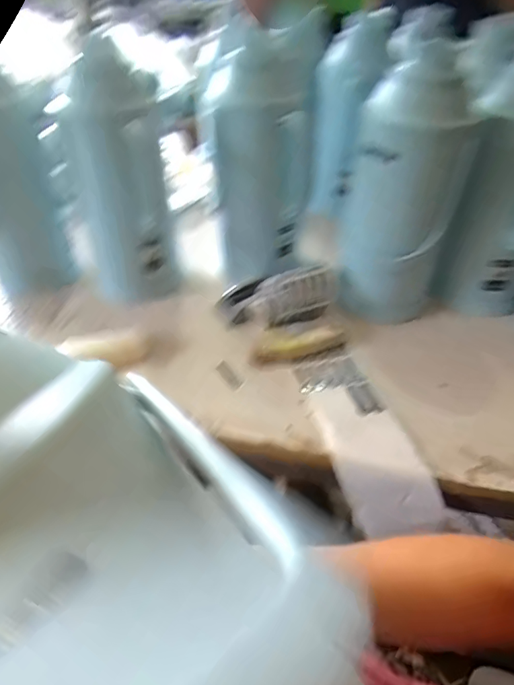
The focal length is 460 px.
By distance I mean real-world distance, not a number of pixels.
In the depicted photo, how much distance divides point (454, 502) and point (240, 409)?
0.28 m

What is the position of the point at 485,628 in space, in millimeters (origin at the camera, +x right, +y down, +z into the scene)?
(171, 214, 346)

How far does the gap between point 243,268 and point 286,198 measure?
0.486ft

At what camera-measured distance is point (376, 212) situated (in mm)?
823

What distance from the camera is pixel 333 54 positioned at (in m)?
0.87

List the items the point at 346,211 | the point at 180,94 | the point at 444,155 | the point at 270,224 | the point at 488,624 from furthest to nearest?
the point at 180,94
the point at 346,211
the point at 270,224
the point at 444,155
the point at 488,624

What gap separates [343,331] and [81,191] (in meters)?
0.45

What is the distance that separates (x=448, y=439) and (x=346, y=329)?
217 mm

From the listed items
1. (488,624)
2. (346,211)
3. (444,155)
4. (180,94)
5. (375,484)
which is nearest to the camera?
(488,624)

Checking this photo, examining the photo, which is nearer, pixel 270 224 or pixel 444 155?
pixel 444 155

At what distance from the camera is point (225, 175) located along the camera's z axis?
0.70m

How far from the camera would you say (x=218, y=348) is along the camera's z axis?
0.70 m

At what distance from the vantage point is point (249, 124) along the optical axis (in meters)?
0.64

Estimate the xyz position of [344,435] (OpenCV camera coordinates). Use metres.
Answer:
(0.106, 0.113, 0.561)

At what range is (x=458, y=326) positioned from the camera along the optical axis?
718 mm

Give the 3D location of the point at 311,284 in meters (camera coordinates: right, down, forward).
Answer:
(0.080, -0.086, 0.680)

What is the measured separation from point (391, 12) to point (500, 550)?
890mm

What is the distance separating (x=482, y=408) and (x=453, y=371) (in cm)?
6.7

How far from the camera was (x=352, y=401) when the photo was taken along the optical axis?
0.60 meters

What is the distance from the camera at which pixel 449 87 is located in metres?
0.56

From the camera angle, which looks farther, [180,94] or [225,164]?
[180,94]

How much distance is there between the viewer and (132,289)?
758mm

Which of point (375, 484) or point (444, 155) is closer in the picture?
point (375, 484)
